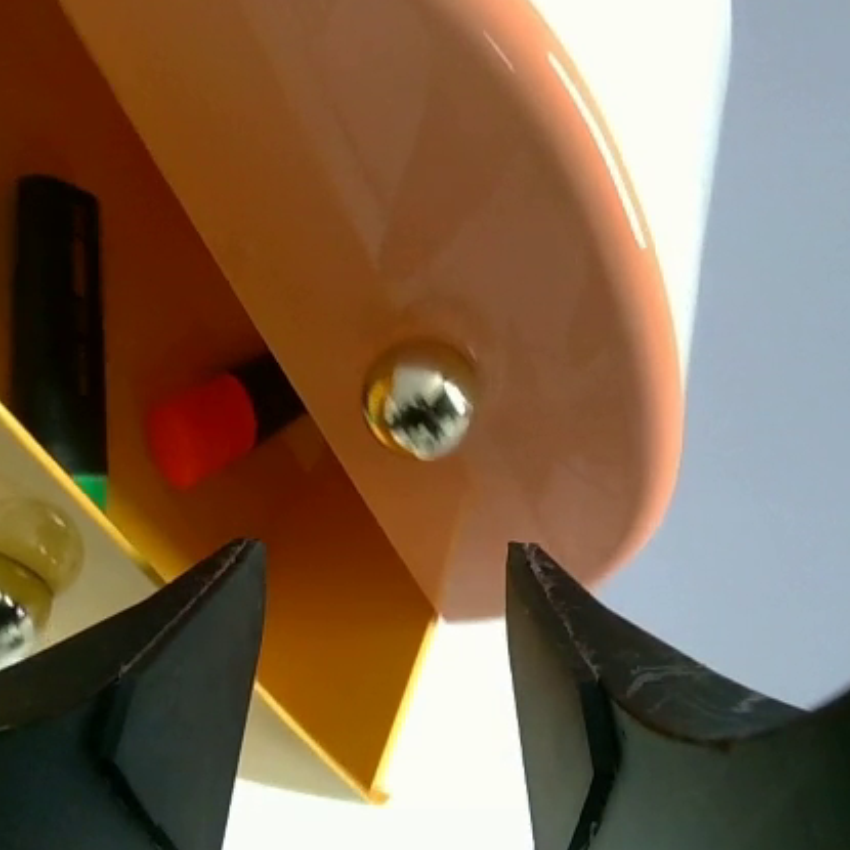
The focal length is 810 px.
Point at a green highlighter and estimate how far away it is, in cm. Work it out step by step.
Position in the image: (60, 359)
Edge pixels: (14, 344), (104, 342)
Size in pixels = √((104 - 14)² + (344 - 342)²) = 90 px
Physical size ≈ 2.2 cm
Distance from the camera = focal length × physical size / size in pixels = 810 × 2.2 / 90 = 19.8 cm
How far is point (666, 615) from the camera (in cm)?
77.0
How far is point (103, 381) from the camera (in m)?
0.211
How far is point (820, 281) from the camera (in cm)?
47.7
